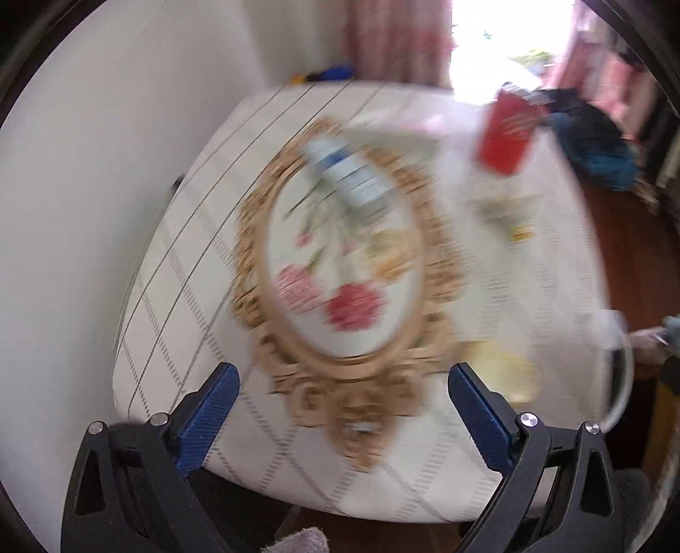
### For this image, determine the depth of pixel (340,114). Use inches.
Maybe 11.9 inches.

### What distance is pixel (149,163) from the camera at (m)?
It's about 0.393 metres away.

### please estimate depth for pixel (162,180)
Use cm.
Close to 44.5 centimetres.

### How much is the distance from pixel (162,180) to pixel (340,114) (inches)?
I get 16.8 inches.

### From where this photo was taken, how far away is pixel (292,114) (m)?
Somewhere near 0.316 metres.

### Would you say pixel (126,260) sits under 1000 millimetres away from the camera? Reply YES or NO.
YES.

